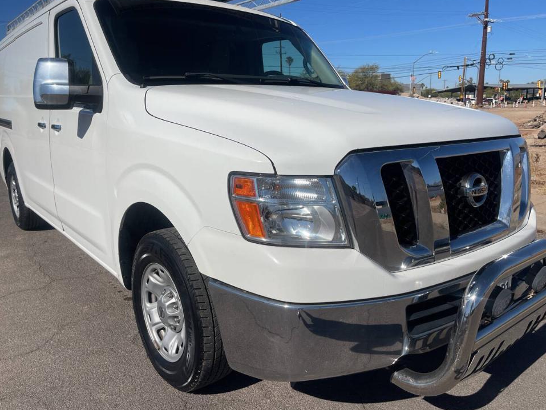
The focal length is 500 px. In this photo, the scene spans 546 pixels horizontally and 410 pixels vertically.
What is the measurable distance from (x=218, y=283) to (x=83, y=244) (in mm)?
1942

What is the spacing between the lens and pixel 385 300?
196cm

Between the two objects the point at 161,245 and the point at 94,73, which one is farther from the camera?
the point at 94,73

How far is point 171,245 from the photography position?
2.36 m

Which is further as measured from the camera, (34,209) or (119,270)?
(34,209)

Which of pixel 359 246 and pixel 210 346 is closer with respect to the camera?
pixel 359 246

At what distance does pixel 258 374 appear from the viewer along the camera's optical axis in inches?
82.6

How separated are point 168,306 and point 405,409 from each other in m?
1.30

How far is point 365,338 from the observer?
1964 millimetres

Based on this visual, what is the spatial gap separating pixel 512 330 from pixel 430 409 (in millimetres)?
603

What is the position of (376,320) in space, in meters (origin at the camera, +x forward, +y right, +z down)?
(1.96, 0.40, 0.45)

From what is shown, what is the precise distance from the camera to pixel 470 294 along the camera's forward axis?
199 centimetres

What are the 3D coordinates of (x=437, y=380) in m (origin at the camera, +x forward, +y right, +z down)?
(2.04, 0.67, 0.71)

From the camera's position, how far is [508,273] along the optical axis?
2094 mm

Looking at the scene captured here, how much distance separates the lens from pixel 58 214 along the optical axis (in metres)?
3.97

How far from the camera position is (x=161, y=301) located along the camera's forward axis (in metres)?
2.63

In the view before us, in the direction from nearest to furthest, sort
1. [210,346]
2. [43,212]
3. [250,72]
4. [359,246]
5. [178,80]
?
1. [359,246]
2. [210,346]
3. [178,80]
4. [250,72]
5. [43,212]

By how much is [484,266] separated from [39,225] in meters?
5.15

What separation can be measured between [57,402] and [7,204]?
5825 millimetres

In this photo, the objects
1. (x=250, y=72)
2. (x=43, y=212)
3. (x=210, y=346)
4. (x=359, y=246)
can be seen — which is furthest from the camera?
(x=43, y=212)

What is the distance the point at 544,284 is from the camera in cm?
241

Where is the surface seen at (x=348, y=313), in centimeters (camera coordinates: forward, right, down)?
(192, 29, 41)

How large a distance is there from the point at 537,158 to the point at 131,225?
26.4 feet
